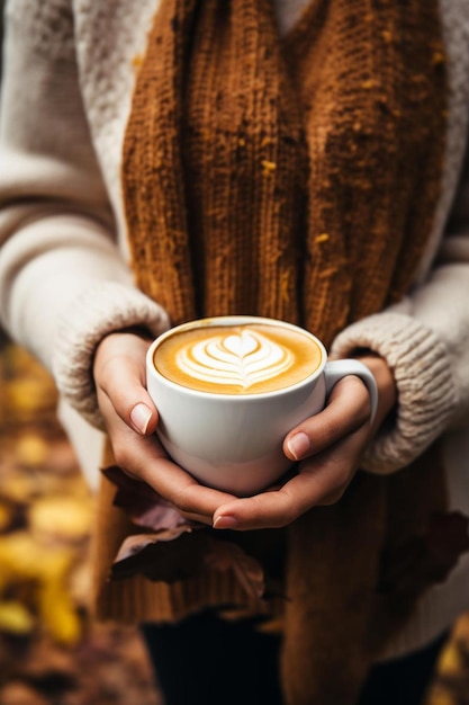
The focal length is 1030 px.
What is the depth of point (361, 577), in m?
0.78
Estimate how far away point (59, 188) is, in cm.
85.4
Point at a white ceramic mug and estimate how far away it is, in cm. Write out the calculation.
Pixel: (241, 419)
Edge pixels: (160, 439), (373, 381)
Apparent size = √((373 − 160)² + (439 − 381)²) = 221 px
True size ≈ 13.0 cm
Distance = focal length × true size / apparent size = 1030 × 13.0 / 221 = 60.6 cm
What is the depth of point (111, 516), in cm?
77.7
